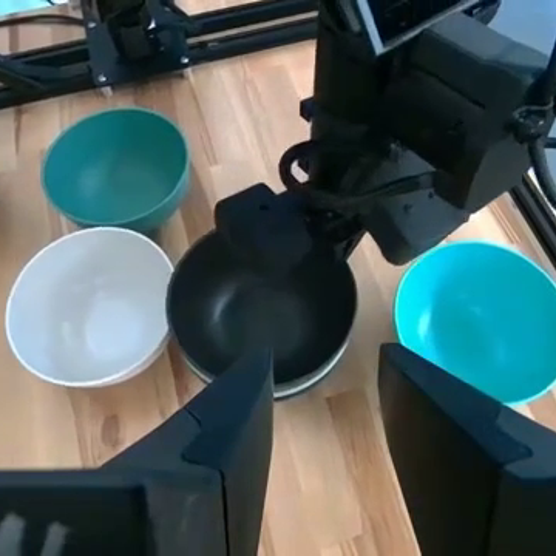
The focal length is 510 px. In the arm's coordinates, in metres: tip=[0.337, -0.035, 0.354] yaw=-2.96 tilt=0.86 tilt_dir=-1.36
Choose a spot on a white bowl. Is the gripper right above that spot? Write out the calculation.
White bowl: at (87, 325)
Where the gripper would land: (311, 508)
Gap right in the image ≈ -0.217 m
Gap up in the image ≈ 0.163 m
Image right, in the arm's axes = (cos(yaw), sin(yaw)) = (cos(-2.96), sin(-2.96)) = (-0.984, -0.181)
Image up, in the arm's axes = (-sin(yaw), cos(yaw)) = (0.181, -0.984)
Move = gap right × image right + gap up × image up = -0.217 × (-0.984, -0.181) + 0.163 × (0.181, -0.984) = (0.243, -0.121) m
Target = tip + move = (0.337, -0.035) + (0.243, -0.121) = (0.580, -0.156) m
Distance to move = √(0.243² + (-0.121)²) = 0.271 m
Lined up (within 0.02 m)? 0.271 ≥ 0.02, so no
